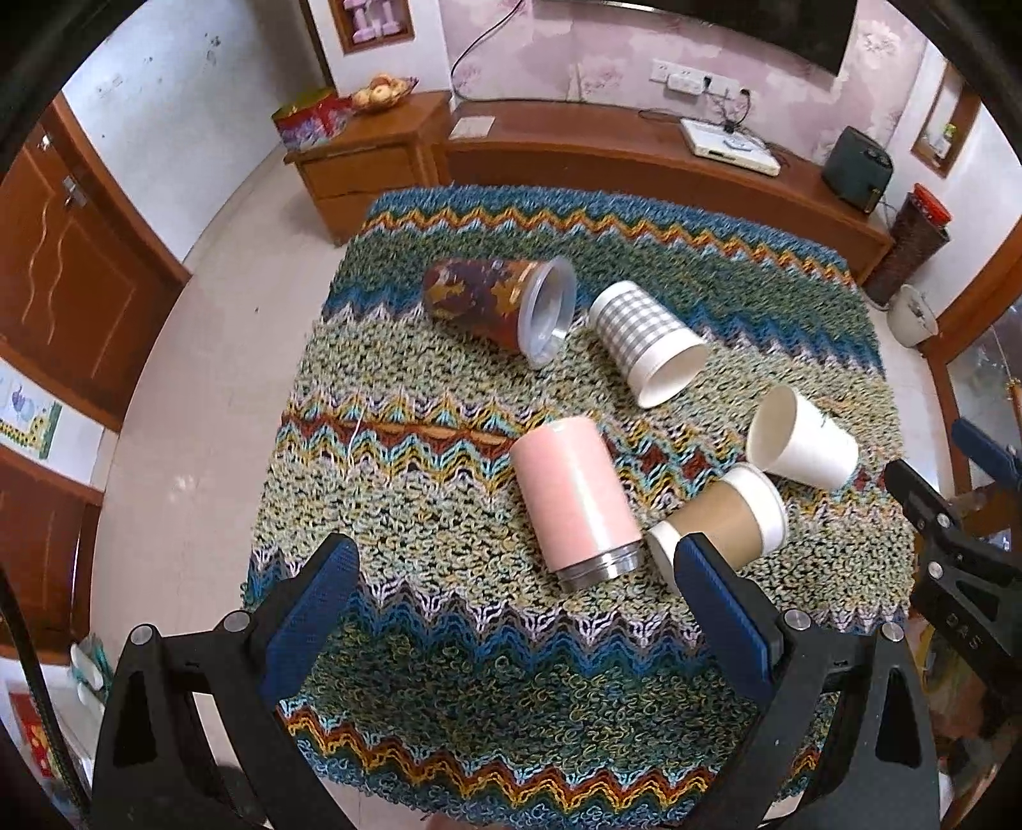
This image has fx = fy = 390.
Operator: Tap the checked paper cup @ x=644, y=338 on its left side, camera view. Does the checked paper cup @ x=644, y=338 end up farther or closer, relative to the white paper cup @ x=801, y=440?
Robot: closer
Operator: Sweeping your eyes across from the left edge, would the white paper cup @ x=801, y=440 be seen after or before the midpoint?
Robot: after
